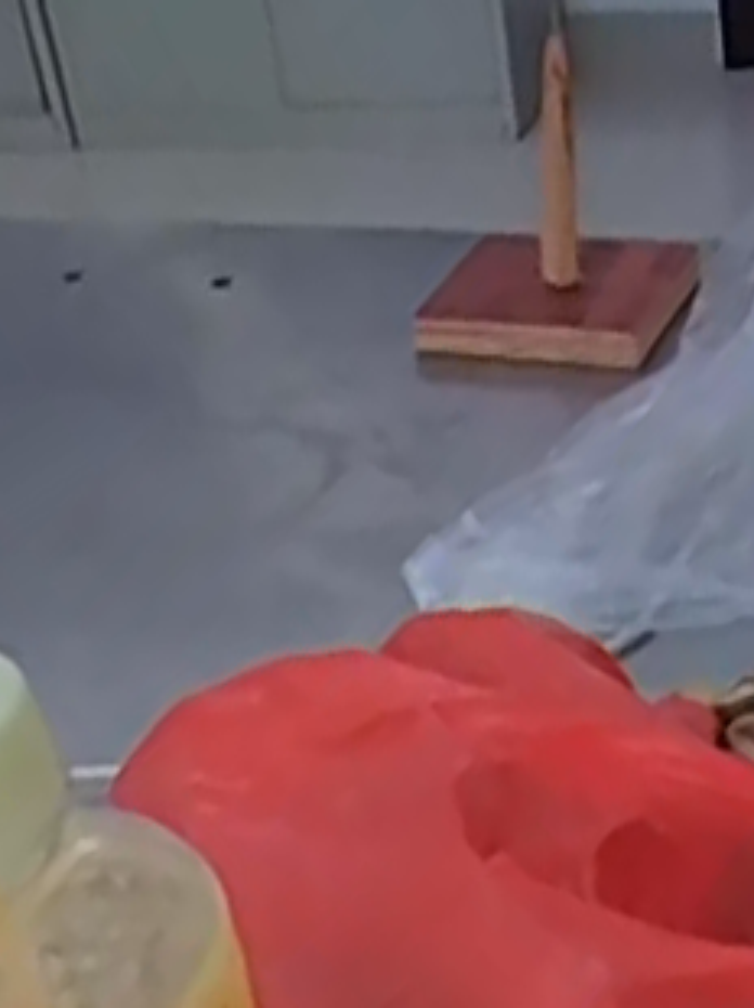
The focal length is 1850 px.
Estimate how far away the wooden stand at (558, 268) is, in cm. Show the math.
Endpoints: (564, 35), (416, 348)
Physical span ≈ 14.6 cm
Apparent span = √((564 - 416)² + (348 - 35)²) = 346 px
Distance = focal length · physical span / apparent span = 1850 · 14.6 / 346 = 78.1 cm
